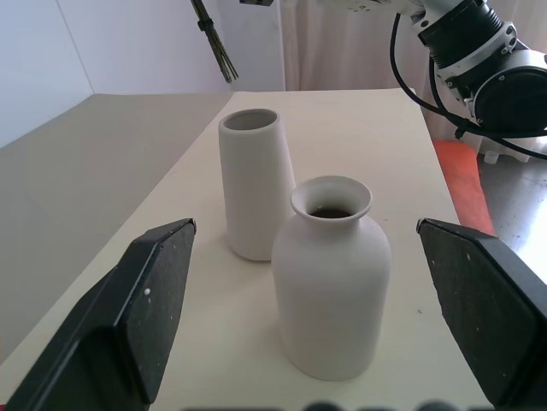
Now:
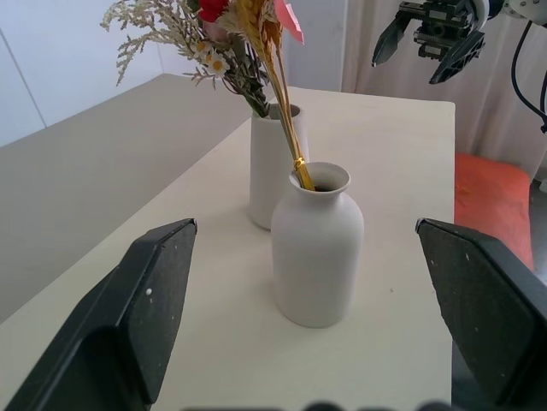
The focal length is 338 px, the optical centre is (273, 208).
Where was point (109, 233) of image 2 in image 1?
[58, 299]
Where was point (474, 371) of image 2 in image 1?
on the gripper
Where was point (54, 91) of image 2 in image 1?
out of view
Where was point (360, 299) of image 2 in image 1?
[384, 328]
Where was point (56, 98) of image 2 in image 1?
out of view
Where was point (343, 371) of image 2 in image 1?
out of view
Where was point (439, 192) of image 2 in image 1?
[428, 184]
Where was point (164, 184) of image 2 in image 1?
[118, 223]
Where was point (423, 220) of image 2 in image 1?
on the gripper
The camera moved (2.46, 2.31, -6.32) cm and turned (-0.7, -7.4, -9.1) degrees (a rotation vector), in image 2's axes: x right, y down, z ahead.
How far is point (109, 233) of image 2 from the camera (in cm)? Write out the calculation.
Same point in image 1: (58, 299)
Lens distortion: small
With the camera's turn undone = (58, 299) rotated by (0.7, 7.4, 9.1) degrees = (105, 259)
Parallax in y = 259 − 233 = 26 px
Pixels from centre = 259 − 208 = 51 px
Depth = (focal length × move down − pixels from centre × move ahead) ÷ parallax = (338 × 2.31 − 51 × (-6.32)) ÷ 26 = (780.78 − (-322.32)) ÷ 26 = 1103.1 ÷ 26 = 42.4 cm
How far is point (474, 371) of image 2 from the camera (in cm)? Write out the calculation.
Same point in image 1: it moves with the camera, so can't triangulate
Estimated depth ≈ 7.5 cm
